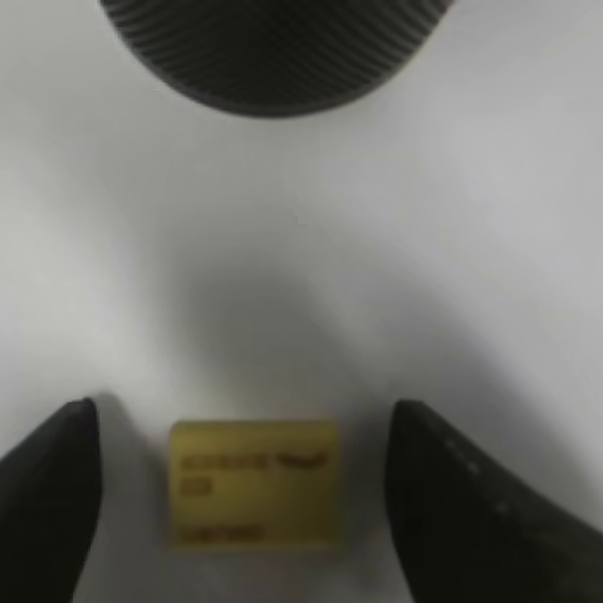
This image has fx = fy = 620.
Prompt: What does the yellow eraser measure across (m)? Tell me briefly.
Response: The yellow eraser is roughly 0.022 m across.

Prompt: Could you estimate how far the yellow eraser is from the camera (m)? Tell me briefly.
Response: Along the camera's viewing axis, the yellow eraser is 0.111 m out.

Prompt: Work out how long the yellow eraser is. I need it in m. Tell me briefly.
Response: Taking its longest dimension, the yellow eraser measures about 0.031 m.

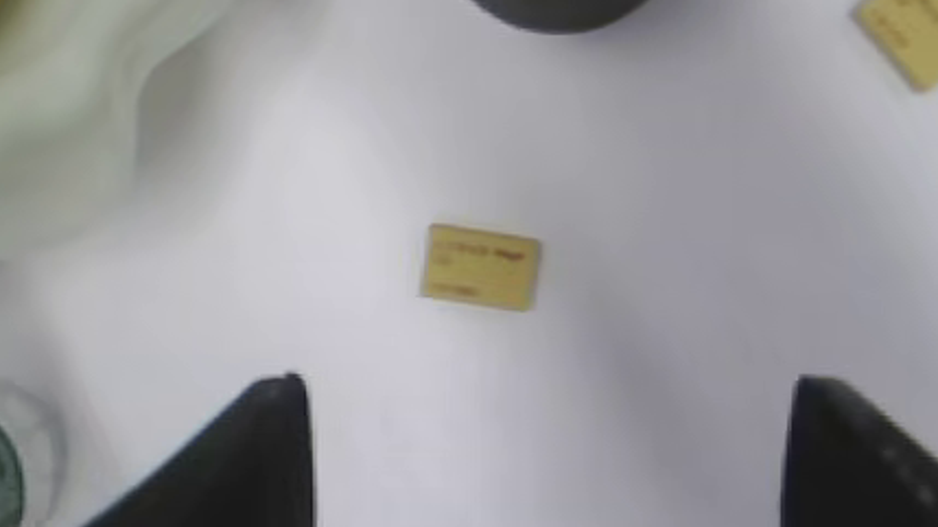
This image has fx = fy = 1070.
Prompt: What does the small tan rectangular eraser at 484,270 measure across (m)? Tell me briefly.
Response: The small tan rectangular eraser at 484,270 is roughly 0.020 m across.

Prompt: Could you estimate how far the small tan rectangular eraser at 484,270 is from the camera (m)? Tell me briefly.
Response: Along the camera's viewing axis, the small tan rectangular eraser at 484,270 is 0.312 m out.

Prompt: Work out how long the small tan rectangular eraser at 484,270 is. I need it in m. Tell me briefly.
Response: Taking its longest dimension, the small tan rectangular eraser at 484,270 measures about 0.032 m.

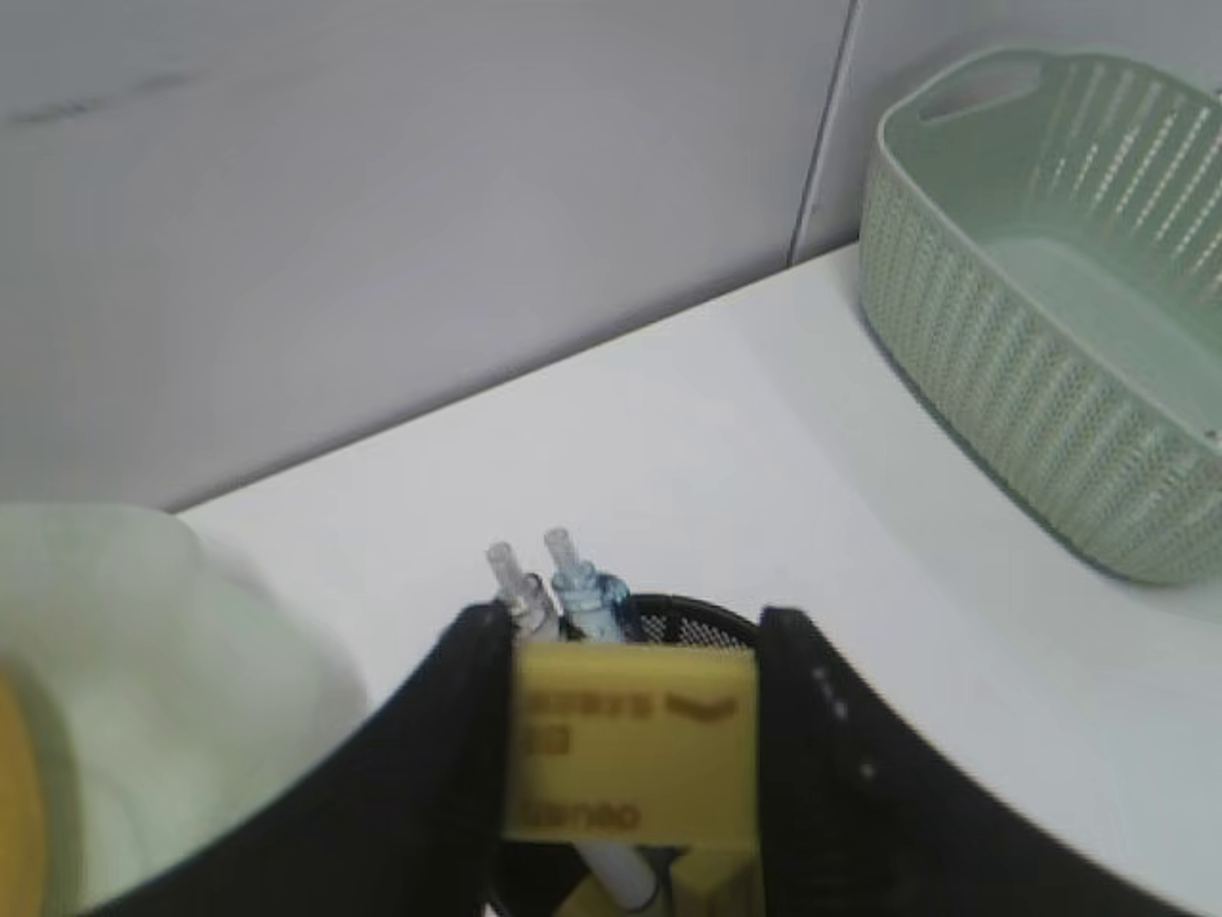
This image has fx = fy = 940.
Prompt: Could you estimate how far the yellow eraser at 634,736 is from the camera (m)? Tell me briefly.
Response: Along the camera's viewing axis, the yellow eraser at 634,736 is 0.110 m out.

